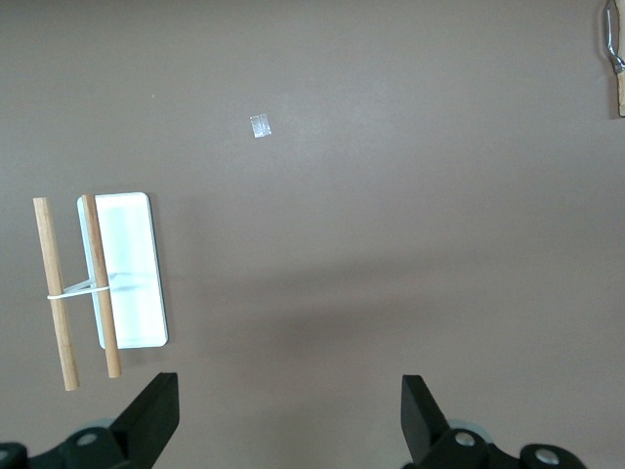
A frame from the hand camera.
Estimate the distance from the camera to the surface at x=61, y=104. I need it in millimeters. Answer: 548mm.
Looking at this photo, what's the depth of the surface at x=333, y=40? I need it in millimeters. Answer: 530mm.
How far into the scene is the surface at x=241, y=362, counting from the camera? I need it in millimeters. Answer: 597mm.
